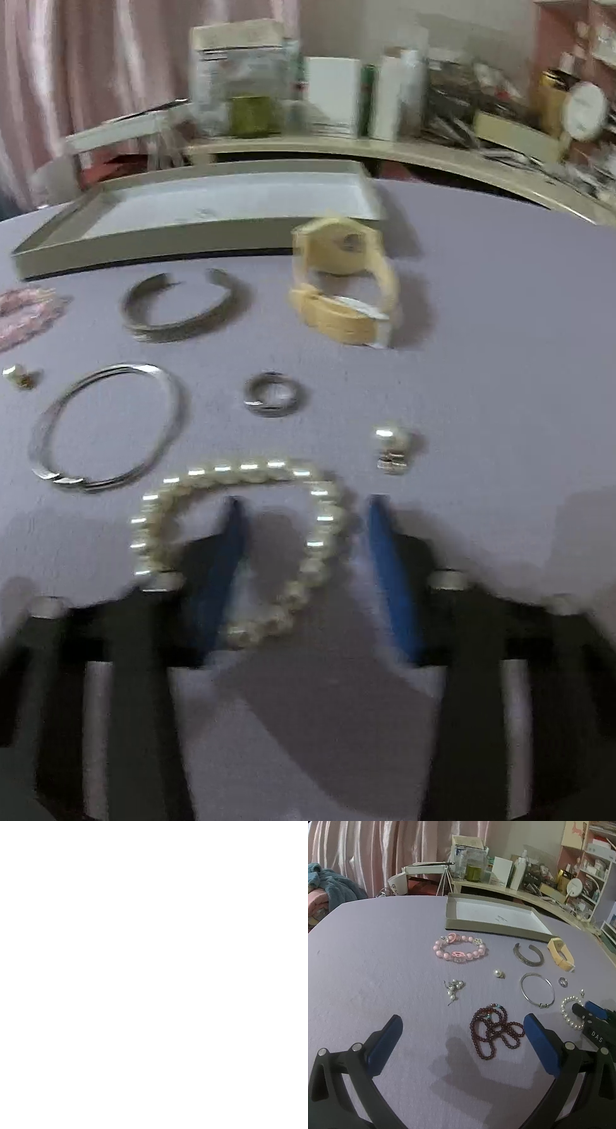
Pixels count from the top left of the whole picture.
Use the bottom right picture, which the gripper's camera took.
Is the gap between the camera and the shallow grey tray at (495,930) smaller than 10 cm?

Nope.

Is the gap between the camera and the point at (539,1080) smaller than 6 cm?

Nope.

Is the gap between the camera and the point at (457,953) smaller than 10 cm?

Nope.

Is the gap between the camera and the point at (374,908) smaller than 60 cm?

Yep.

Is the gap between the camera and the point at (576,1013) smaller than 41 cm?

Yep.

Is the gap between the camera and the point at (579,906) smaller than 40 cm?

Nope.

